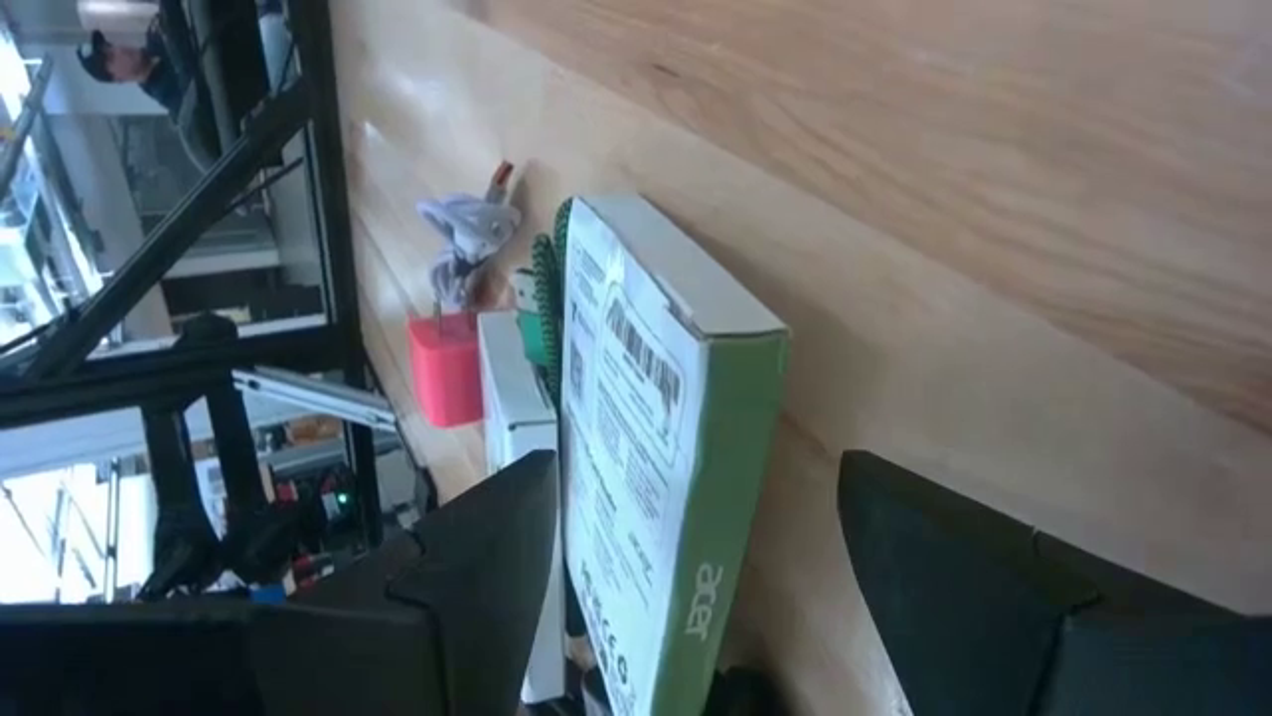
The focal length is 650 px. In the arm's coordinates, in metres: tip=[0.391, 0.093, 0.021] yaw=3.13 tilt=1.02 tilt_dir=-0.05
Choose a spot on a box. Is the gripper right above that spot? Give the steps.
Box: pixel (672, 337)
Going straight down, the gripper lands at: (699, 472)
Gap right in the image ≈ -0.007 m
Gap up in the image ≈ 0.023 m
Image right, in the arm's axes = (cos(yaw), sin(yaw)) = (cos(3.13), sin(3.13)) = (-1.000, 0.012)
Image up, in the arm's axes = (-sin(yaw), cos(yaw)) = (-0.012, -1.000)
Move = gap right × image right + gap up × image up = -0.007 × (-1.000, 0.012) + 0.023 × (-0.012, -1.000) = (0.007, -0.023) m
Target = tip + move = (0.391, 0.093) + (0.007, -0.023) = (0.398, 0.070) m
Distance to move = √(0.007² + (-0.023)²) = 0.024 m
Lined up (within 0.02 m)? 0.024 ≥ 0.02, so no
